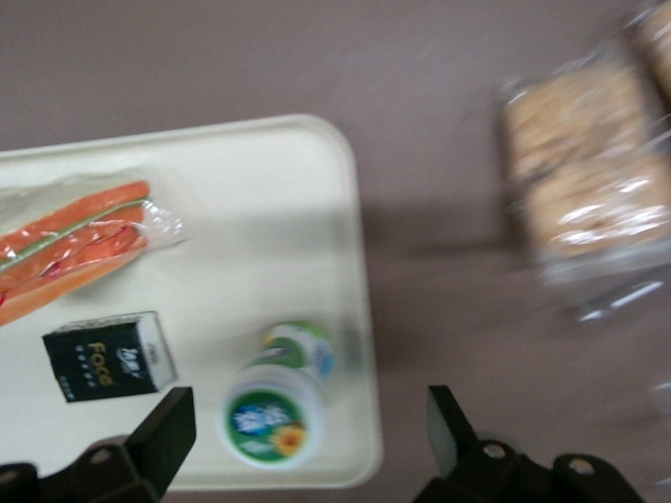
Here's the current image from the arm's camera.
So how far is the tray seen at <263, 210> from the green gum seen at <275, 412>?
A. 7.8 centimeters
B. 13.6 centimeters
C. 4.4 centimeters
B.
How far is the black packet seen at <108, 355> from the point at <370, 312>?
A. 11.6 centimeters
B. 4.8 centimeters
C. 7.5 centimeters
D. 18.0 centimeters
D.
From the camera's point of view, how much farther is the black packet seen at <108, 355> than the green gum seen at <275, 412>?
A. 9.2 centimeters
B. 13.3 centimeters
A.
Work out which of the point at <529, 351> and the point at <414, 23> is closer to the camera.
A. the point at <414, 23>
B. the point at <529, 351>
A.
